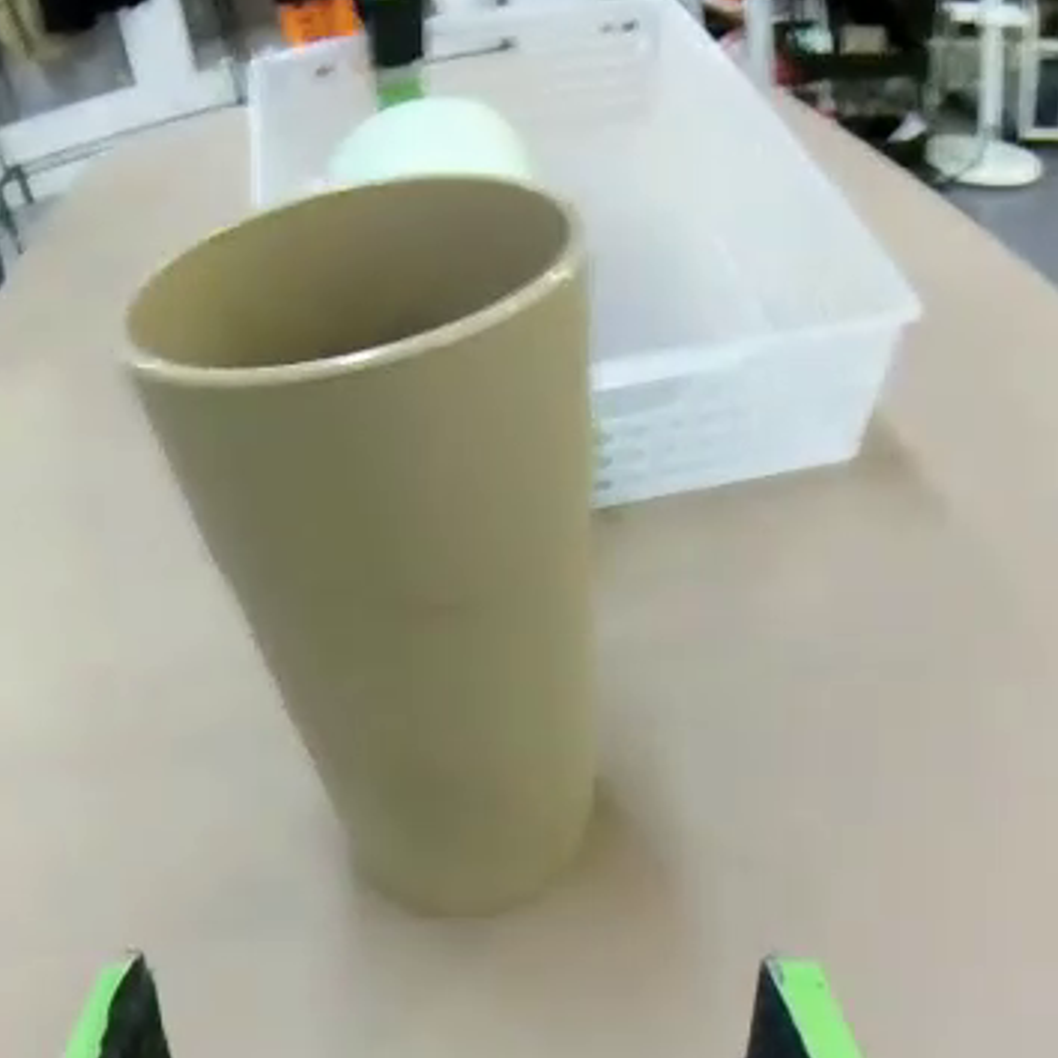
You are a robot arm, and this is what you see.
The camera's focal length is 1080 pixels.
Question: Which is the more distant of the brown cup and the basket?
[1] the basket
[2] the brown cup
Answer: [1] the basket

Question: Tell me how wide the brown cup is.
[1] 0.045 metres
[2] 0.029 metres
[3] 0.071 metres
[4] 0.018 metres
Answer: [3] 0.071 metres

Question: Tell me how far it is between the basket at x=763, y=288 and the brown cup at x=404, y=578.
[1] 0.318 metres
[2] 0.450 metres
Answer: [1] 0.318 metres

